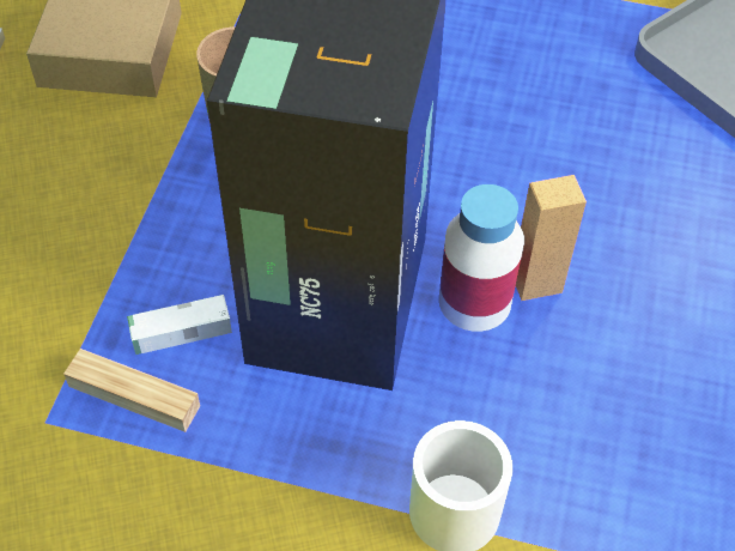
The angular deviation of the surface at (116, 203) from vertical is 90 deg.
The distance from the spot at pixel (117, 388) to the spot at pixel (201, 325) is 2 in.
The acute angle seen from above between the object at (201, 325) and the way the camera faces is 73 deg.
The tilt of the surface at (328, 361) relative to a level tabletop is 90 deg.
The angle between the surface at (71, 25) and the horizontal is 0 deg.
